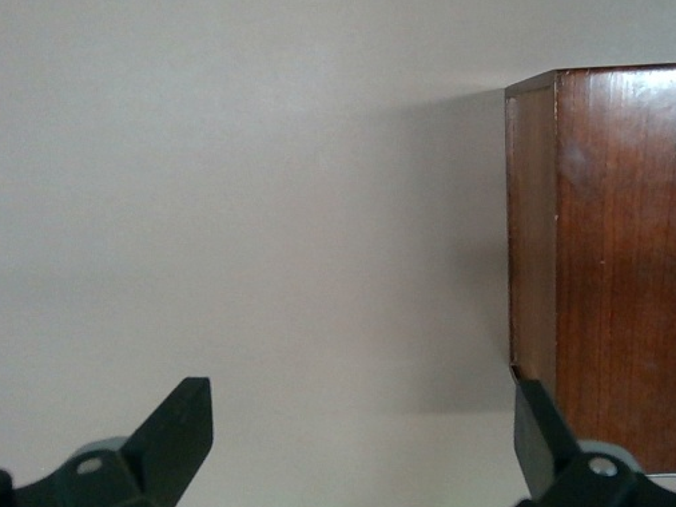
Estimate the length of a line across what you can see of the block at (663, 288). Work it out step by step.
True span ≈ 33.6 cm
Endpoints: (661, 66), (666, 471)
Span in the image = √((666 − 661)² + (471 − 66)²) = 405 px
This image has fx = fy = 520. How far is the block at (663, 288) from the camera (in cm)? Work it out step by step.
Depth = focal length × true span / span in the image = 520 × 33.6 / 405 = 43.1 cm
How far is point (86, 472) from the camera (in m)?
0.10
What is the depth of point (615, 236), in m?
0.41
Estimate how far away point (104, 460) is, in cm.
10.9
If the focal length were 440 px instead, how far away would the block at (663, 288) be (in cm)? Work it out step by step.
Depth = focal length × true span / span in the image = 440 × 33.6 / 405 = 36.5 cm
